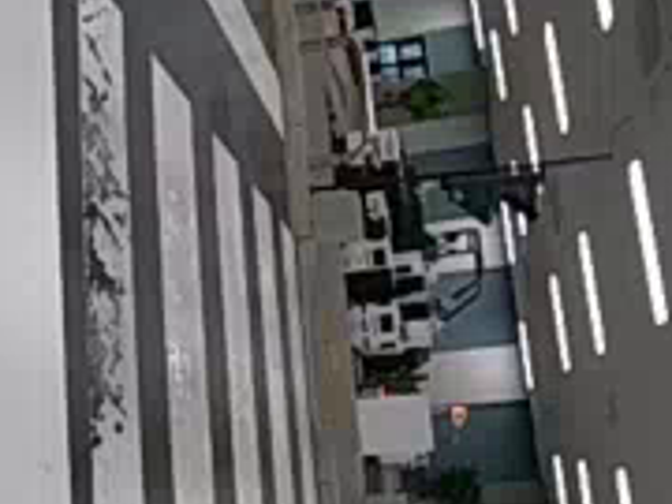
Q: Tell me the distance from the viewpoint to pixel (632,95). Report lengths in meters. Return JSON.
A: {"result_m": 6.44}
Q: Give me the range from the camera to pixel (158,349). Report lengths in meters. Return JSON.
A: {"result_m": 3.00}
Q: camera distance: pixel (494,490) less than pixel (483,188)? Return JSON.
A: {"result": false}
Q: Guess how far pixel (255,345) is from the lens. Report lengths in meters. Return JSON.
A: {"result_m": 4.72}
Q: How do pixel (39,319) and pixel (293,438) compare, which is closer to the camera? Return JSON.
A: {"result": "pixel (39,319)"}
